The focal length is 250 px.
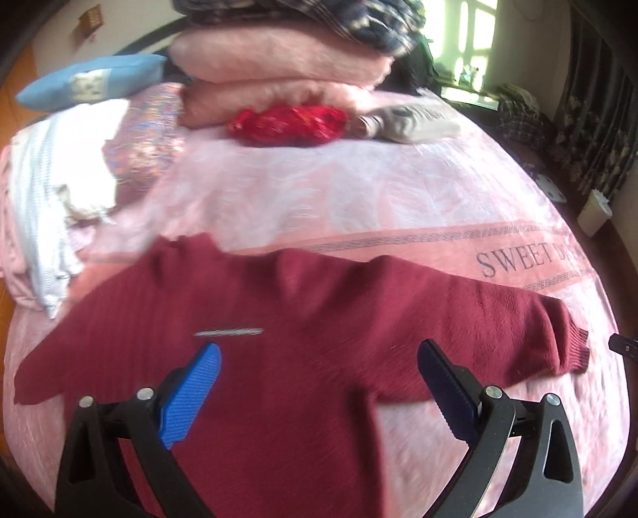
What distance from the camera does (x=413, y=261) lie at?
29.7 cm

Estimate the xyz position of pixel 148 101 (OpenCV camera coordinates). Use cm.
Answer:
(-37.6, -37.5, 34.2)

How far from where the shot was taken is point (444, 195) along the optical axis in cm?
36.2

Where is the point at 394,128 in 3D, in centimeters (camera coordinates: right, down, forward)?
(16.5, -30.7, 44.7)

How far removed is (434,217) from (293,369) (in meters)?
0.288

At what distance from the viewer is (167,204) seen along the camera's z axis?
0.415 metres

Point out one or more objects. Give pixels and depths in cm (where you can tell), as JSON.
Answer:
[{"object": "pink bedspread", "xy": [319, 199], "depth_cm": 37.2}, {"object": "blue pillow", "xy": [92, 80]}, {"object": "grey garment", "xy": [415, 120], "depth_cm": 44.1}, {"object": "small dark red knit sweater", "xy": [279, 327], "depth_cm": 25.0}]

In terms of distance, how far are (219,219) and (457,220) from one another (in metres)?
0.382

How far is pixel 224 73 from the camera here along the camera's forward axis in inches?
17.53

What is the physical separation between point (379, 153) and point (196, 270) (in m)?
0.398

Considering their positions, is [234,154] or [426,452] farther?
[234,154]

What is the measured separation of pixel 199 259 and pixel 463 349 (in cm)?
34.3

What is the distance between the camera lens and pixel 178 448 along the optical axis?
180 mm

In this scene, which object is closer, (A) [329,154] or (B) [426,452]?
(B) [426,452]

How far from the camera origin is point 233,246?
339 millimetres

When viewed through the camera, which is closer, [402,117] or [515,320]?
[515,320]

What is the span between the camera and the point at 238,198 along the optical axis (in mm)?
398

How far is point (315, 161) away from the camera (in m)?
0.436
